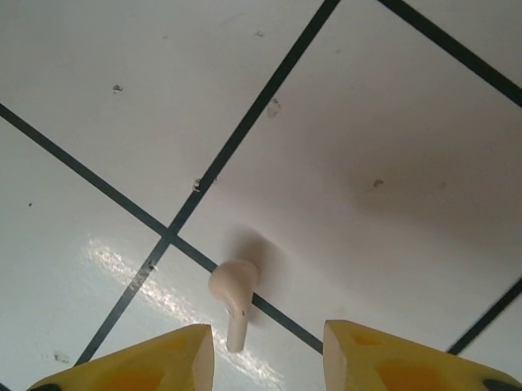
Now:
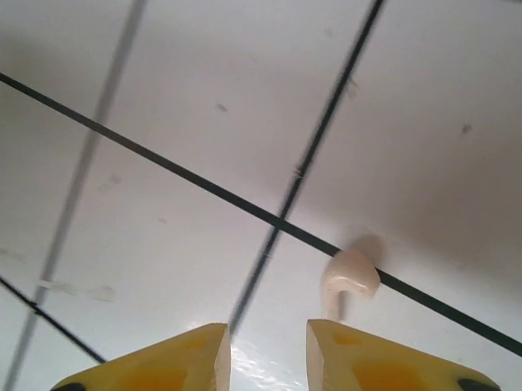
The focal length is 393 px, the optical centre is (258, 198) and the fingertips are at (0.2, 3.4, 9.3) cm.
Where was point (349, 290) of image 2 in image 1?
[229, 309]
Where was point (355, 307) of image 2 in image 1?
[230, 329]
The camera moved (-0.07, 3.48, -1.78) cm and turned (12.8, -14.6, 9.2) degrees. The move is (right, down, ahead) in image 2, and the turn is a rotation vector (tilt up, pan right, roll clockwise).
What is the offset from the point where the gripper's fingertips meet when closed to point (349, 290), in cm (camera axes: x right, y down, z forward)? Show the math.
Same point in image 1: (229, 309)
Lens distortion: small
With the camera's turn undone = (229, 309) rotated by (-12.8, 14.6, -9.2) degrees = (360, 411)
Shift in y = 411 − 290 = 121 px
Pixels from centre = 411 − 198 = 213 px
Depth = (focal length × move down − pixels from centre × move ahead) ÷ shift = (393 × 3.48 − 213 × (-1.78)) ÷ 121 = (1367.64 − (-379.14)) ÷ 121 = 1746.78 ÷ 121 = 14.4 cm
Right of the camera = (x − centre x) × depth ÷ focal length = (349 − 258) × 14.4 ÷ 393 = 3.3 cm
Down from the camera = (y − centre y) × depth ÷ focal length = (290 − 198) × 14.4 ÷ 393 = 3.4 cm
Offset = (right, down, depth) − fingertips = (3.3, 3.4, 14.4) − (0.2, 3.4, 9.3) = (3.1, 0.0, 5.1) cm
Between the fingers? no
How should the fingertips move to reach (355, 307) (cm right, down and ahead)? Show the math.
Same point in image 1: (230, 329)
Lens distortion: small
With the camera's turn undone = (230, 329) rotated by (-12.8, 14.6, -9.2) degrees = (366, 436)
Shift in y = 436 − 307 = 129 px
Pixels from centre = 436 − 198 = 238 px
Depth = (focal length × move down − pixels from centre × move ahead) ÷ shift = (393 × 3.48 − 238 × (-1.78)) ÷ 129 = (1367.64 − (-423.64)) ÷ 129 = 1791.28 ÷ 129 = 13.9 cm
Right of the camera = (x − centre x) × depth ÷ focal length = (355 − 258) × 13.9 ÷ 393 = 3.4 cm
Down from the camera = (y − centre y) × depth ÷ focal length = (307 − 198) × 13.9 ÷ 393 = 3.9 cm
Offset = (right, down, depth) − fingertips = (3.4, 3.9, 13.9) − (0.2, 3.4, 9.3) = (3.2, 0.5, 4.6) cm
Between the fingers? no
